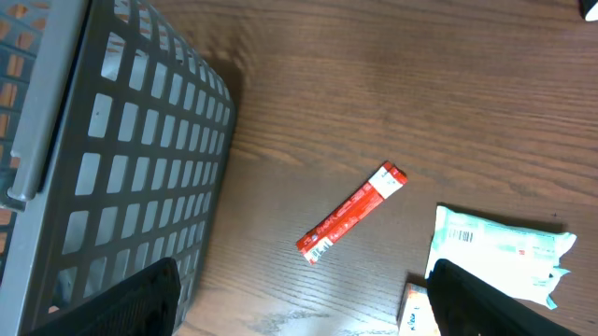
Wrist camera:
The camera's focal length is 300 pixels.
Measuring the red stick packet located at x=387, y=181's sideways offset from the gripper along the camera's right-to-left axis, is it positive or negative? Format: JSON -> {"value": "negative"}
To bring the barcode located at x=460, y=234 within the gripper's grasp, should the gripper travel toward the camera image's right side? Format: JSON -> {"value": "yes"}
